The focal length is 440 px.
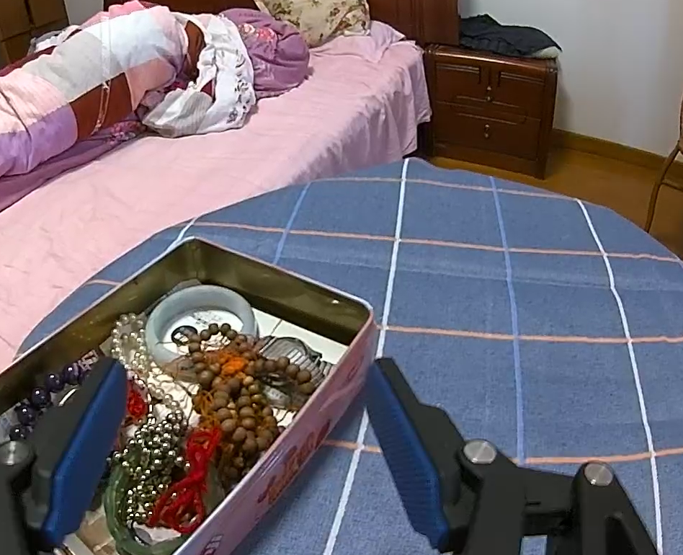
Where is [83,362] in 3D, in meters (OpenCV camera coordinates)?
(-0.159, 0.056, 0.241)

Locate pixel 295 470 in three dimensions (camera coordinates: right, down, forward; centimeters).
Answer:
(-1.9, 9.6, 20.6)

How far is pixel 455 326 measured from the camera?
288mm

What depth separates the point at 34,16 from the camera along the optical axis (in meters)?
2.049

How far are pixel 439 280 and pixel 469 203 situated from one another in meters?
0.106

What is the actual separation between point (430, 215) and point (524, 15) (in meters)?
1.778

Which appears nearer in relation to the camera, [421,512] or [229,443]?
[421,512]

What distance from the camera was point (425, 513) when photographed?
0.075 meters

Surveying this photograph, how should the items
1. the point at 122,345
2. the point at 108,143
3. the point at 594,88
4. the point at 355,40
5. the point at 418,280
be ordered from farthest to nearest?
the point at 594,88 > the point at 355,40 > the point at 108,143 > the point at 418,280 > the point at 122,345

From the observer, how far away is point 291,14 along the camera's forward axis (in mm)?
1508

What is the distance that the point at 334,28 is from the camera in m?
1.467

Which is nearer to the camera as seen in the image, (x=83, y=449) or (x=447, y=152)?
(x=83, y=449)

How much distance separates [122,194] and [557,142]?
74.43 inches

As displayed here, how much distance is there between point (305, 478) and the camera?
0.211 m

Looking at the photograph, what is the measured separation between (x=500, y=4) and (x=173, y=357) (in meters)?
1.994

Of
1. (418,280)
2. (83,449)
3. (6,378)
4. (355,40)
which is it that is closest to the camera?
(83,449)

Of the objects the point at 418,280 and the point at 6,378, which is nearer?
the point at 6,378

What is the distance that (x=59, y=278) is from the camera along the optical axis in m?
0.549

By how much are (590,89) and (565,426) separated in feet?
6.521

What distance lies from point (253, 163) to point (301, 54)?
1.941 ft

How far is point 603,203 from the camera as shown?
4.907 feet

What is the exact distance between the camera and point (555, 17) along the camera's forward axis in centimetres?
152.5

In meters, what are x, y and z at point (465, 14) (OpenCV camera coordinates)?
(0.620, -1.132, 1.674)
